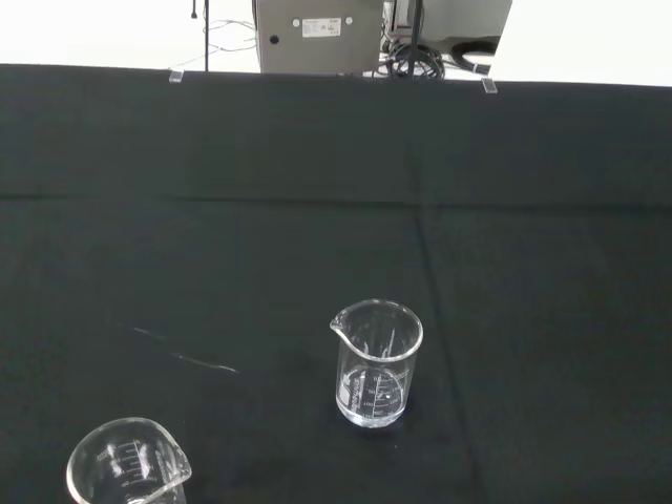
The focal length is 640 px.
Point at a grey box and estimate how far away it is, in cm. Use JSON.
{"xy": [315, 32], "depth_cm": 211.7}
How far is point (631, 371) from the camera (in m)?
0.620
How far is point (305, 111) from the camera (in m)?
0.940
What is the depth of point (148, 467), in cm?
47.9
